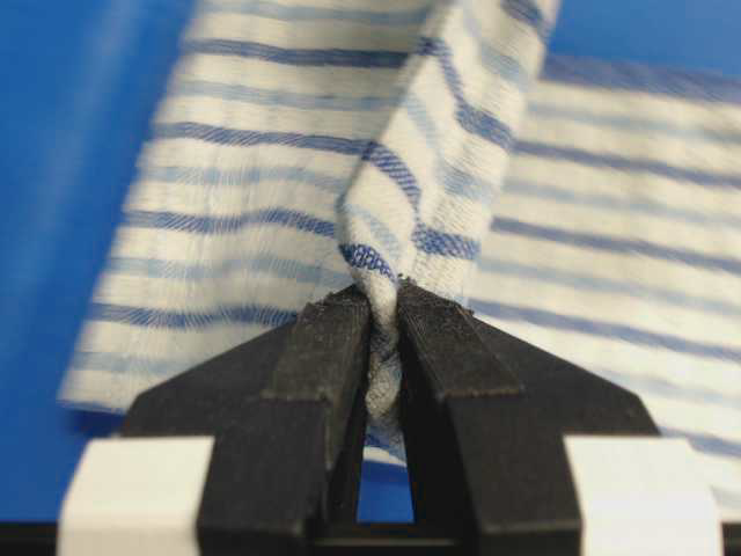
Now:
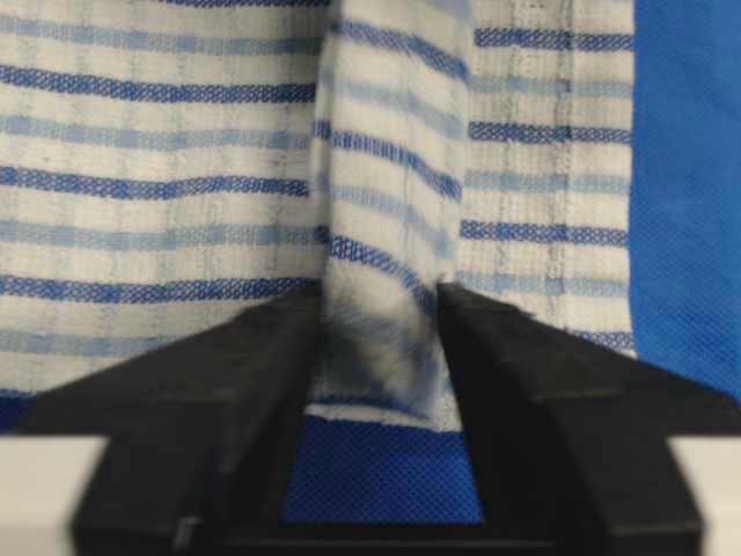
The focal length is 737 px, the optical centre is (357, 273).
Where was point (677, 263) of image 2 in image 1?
out of view
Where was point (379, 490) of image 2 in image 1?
out of view
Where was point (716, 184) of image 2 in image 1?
out of view
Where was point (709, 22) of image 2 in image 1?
out of view
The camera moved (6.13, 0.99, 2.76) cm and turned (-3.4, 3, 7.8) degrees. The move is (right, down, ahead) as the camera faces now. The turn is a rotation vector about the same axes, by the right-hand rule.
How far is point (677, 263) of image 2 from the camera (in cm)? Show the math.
In image 1: out of view, so can't triangulate
Depth by eye ≈ 18.6 cm
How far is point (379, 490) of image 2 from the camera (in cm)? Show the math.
In image 1: out of view, so can't triangulate
Depth by eye ≈ 17.3 cm
